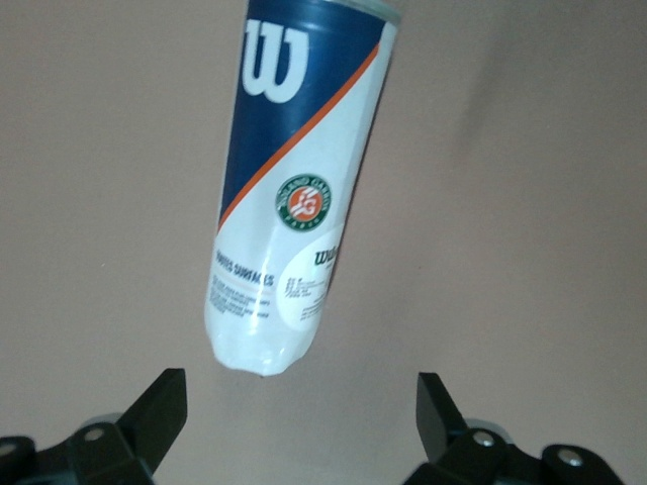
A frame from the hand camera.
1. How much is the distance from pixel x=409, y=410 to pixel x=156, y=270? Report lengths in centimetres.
About 24 cm.
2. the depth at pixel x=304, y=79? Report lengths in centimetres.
About 17 cm.
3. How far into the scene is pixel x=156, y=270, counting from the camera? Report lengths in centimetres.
About 30 cm.
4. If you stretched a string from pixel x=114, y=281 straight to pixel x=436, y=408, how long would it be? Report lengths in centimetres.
About 27 cm.
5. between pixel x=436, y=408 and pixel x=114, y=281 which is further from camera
Pixel x=114, y=281.
